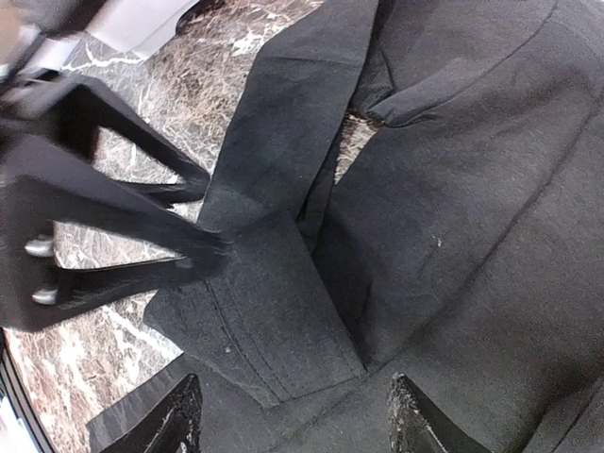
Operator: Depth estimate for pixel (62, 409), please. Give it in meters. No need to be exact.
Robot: The z-distance from the camera to pixel (62, 409) is 0.24 m.
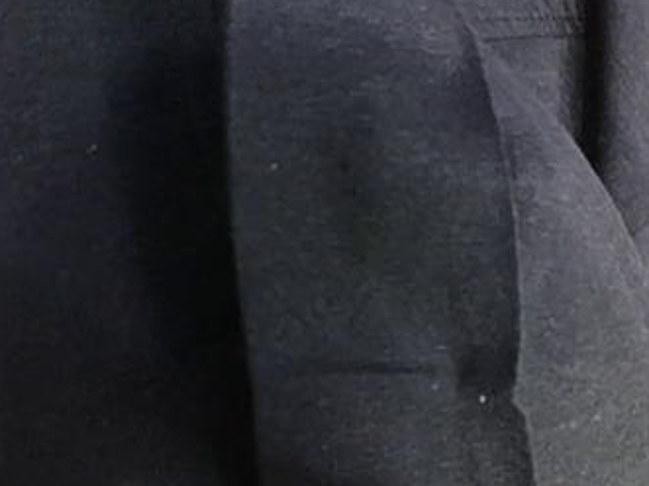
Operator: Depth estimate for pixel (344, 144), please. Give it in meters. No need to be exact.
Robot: The z-distance from the camera to pixel (344, 144) is 0.11 m.
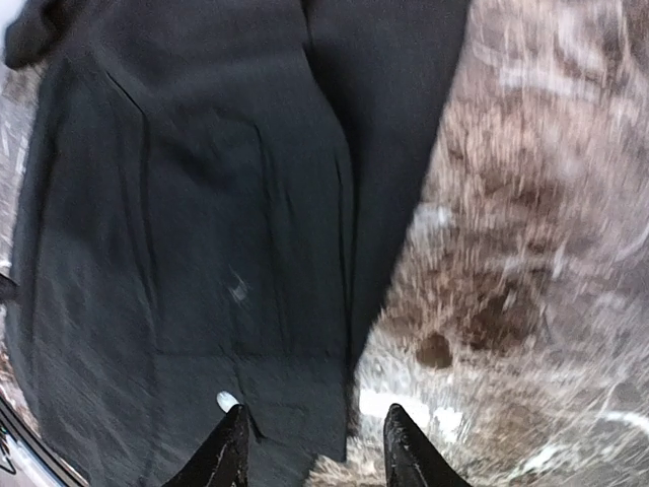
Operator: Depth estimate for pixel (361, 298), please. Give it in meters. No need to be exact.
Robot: The z-distance from the camera to pixel (361, 298) is 0.14 m.
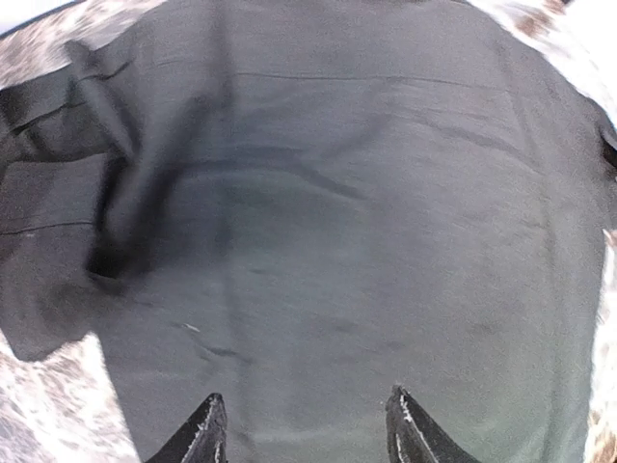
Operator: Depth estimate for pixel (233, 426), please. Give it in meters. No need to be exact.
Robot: The z-distance from the camera to pixel (233, 426) is 0.18 m.
